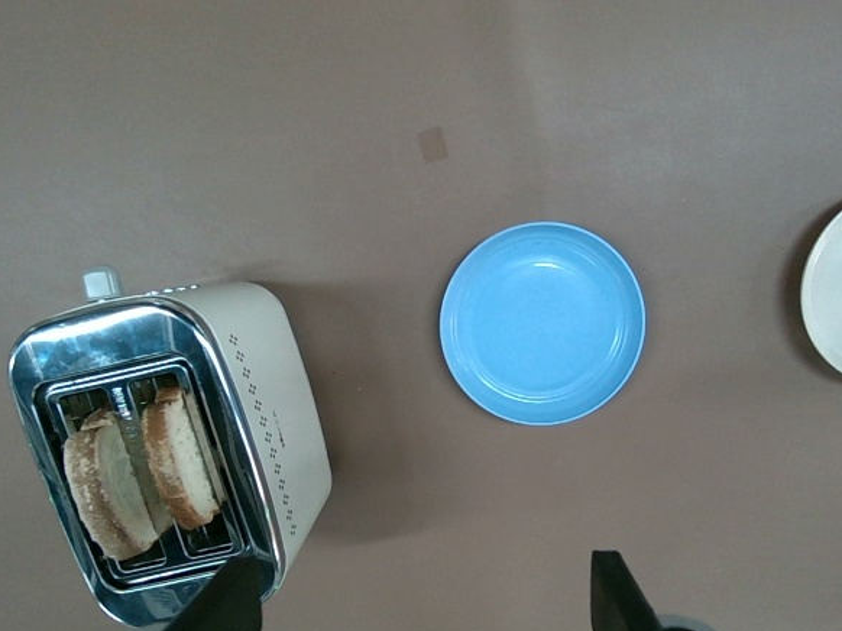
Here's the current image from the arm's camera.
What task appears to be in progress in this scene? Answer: Moving bread from toaster to plate
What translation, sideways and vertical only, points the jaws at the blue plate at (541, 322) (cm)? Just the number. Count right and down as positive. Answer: (8.6, -5.9)
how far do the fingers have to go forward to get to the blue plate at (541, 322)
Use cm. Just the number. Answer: 39.8
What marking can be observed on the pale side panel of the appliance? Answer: The side panel bears a pattern of small dark dots arranged in a line of clusters.
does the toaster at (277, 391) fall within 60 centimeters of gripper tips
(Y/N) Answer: Y
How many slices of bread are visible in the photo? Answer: There are two slices of bread visible.
